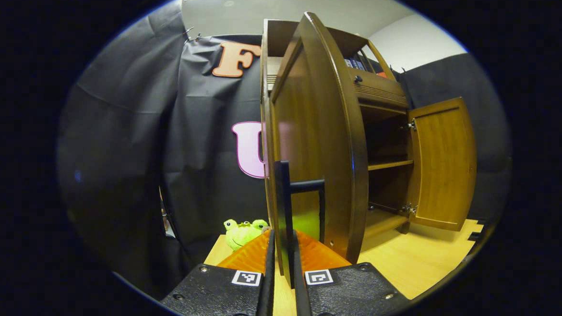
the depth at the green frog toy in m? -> 0.377
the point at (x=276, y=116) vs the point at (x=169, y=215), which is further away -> point at (x=169, y=215)
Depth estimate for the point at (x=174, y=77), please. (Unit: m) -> 0.421
